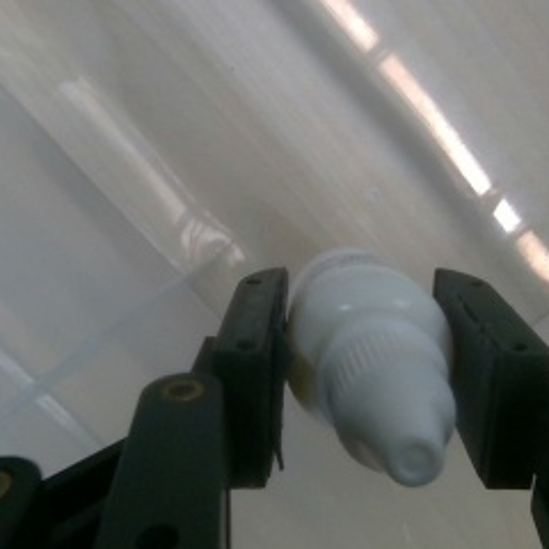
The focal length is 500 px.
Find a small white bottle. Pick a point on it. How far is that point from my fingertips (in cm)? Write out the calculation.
Where the fingertips would meet: at (351, 303), depth: about 11.2 cm
Small white bottle: at (369, 325), depth: about 7.9 cm
Forward = object depth - fingertip depth = 7.9 - 11.2 = -3.3 cm
Right of the fingertips: about 0.0 cm
Down from the fingertips: about 0.2 cm
Distance = sqrt(forward^2 + right^2 + down^2) = sqrt((-3.3)^2 + 0.0^2 + 0.2^2) = 3.3 cm
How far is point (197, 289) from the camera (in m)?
0.177
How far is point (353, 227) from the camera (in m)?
0.172
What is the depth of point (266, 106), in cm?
16.4
